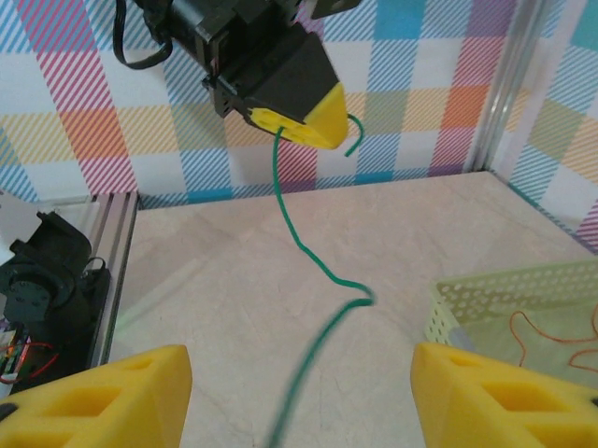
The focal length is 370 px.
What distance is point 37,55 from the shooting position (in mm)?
526

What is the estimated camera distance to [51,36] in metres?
0.516

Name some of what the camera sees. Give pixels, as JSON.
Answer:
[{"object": "loose cable", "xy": [278, 189]}]

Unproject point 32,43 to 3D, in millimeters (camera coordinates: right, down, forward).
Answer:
(-372, -258, 516)

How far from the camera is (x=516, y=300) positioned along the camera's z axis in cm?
44.9

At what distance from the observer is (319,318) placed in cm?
46.3

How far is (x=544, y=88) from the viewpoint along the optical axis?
0.649m

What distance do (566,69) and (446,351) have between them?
28.60 inches

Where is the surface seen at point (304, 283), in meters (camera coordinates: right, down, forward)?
(0.013, 0.081, 0.511)

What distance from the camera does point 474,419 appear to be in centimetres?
6.3

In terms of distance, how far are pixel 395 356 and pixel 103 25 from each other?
596 mm

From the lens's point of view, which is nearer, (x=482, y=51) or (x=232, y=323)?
(x=232, y=323)

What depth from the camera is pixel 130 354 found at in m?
0.420

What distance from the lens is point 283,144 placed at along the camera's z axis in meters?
0.697

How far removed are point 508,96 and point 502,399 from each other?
2.623ft

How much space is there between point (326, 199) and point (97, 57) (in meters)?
0.428

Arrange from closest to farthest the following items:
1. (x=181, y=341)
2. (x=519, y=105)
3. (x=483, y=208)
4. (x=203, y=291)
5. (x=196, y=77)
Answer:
(x=181, y=341), (x=203, y=291), (x=196, y=77), (x=483, y=208), (x=519, y=105)

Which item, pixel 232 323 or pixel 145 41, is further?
pixel 145 41
